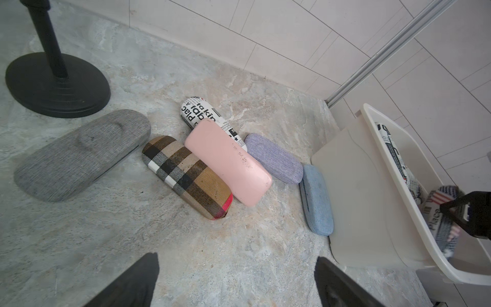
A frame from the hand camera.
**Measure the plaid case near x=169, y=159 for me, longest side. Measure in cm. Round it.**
close to 16 cm

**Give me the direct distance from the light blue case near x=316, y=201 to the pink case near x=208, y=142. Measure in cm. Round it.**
About 26 cm.

